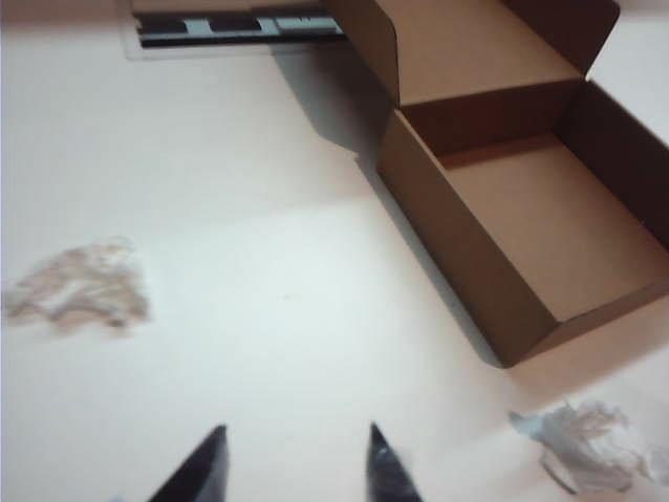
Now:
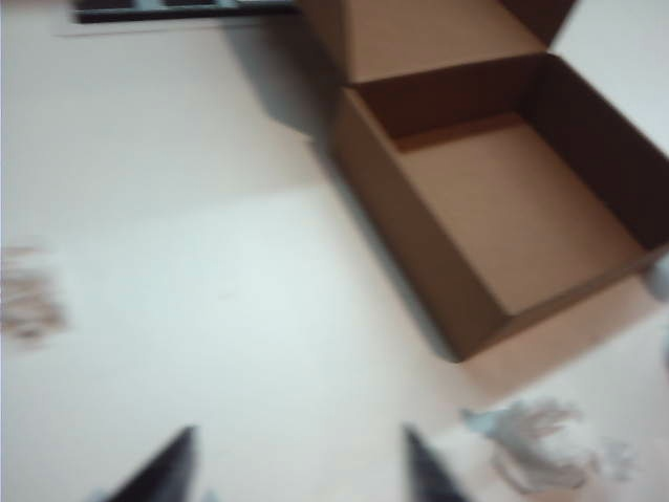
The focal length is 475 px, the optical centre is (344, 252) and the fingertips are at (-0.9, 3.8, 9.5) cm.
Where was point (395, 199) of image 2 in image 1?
[443, 212]
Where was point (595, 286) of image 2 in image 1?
[637, 301]
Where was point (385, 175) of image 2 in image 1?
[431, 190]
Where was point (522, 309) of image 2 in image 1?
[569, 317]
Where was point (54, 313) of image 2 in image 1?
[137, 306]
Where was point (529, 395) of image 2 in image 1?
[573, 401]
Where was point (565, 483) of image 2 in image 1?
[611, 485]
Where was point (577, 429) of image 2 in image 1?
[623, 433]
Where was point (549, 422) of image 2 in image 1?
[597, 425]
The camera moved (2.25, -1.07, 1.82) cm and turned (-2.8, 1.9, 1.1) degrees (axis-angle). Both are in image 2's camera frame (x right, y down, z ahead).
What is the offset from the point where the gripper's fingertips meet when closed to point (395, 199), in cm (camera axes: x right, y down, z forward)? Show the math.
Same point in image 1: (443, 212)
Lens distortion: small
Corrected for the turn = (443, 212) rotated by (2.8, -1.9, -1.1) degrees = (426, 187)
Shift in x = 426 - 395 = 31 px
Pixels from centre = 426 - 344 = 82 px
Depth = (focal length * move right - pixels from centre * move ahead) / shift = (475 * 2.25 - 82 * 1.82) / 31 = (1068.75 - 149.24) / 31 = 919.51 / 31 = 29.7 cm
Right of the camera = (x - centre x) * depth / focal length = (395 - 344) * 29.7 / 475 = 3.2 cm
Down from the camera = (y - centre y) * depth / focal length = (199 - 252) * 29.7 / 475 = -3.3 cm
Offset = (right, down, depth) - fingertips = (3.2, -3.3, 29.7) - (-0.9, 3.8, 9.5) = (4.1, -7.1, 20.2) cm
Between the fingers? no
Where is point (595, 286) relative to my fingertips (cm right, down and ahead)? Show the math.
Same point in image 1: (637, 301)
Lens distortion: small
Corrected for the turn = (637, 301) rotated by (2.8, -1.9, -1.1) degrees = (615, 272)
Shift in x = 615 - 595 = 20 px
Pixels from centre = 615 - 344 = 271 px
Depth = (focal length * move right - pixels from centre * move ahead) / shift = (475 * 2.25 - 271 * 1.82) / 20 = (1068.75 - 493.22) / 20 = 575.53 / 20 = 28.8 cm
Right of the camera: about 15.0 cm
Down from the camera: about 2.0 cm
Offset = (right, down, depth) - fingertips = (15.0, 2.0, 28.8) - (-0.9, 3.8, 9.5) = (15.9, -1.8, 19.3) cm
Between the fingers? no
